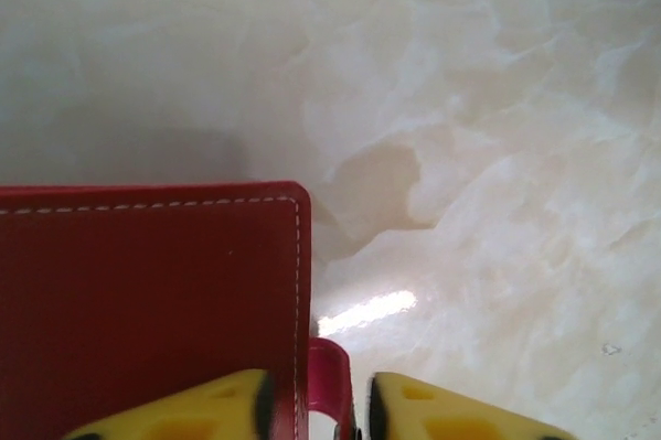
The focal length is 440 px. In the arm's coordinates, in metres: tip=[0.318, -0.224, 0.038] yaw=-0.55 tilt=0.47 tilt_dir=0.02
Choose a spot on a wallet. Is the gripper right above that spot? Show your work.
Wallet: at (119, 298)
Going straight down, the gripper lands at: (304, 370)
Gap right in the picture ≈ -0.037 m
Gap up in the picture ≈ 0.023 m
Picture right, in the arm's axes = (cos(yaw), sin(yaw)) = (cos(-0.55), sin(-0.55)) = (0.853, -0.523)
Picture up, in the arm's axes = (-sin(yaw), cos(yaw)) = (0.523, 0.853)
Move = gap right × picture right + gap up × picture up = -0.037 × (0.853, -0.523) + 0.023 × (0.523, 0.853) = (-0.020, 0.039) m
Target = tip + move = (0.318, -0.224) + (-0.020, 0.039) = (0.298, -0.185) m
Distance to move = √((-0.020)² + 0.039²) = 0.044 m
Lined up (within 0.02 m)? 0.044 ≥ 0.02, so no
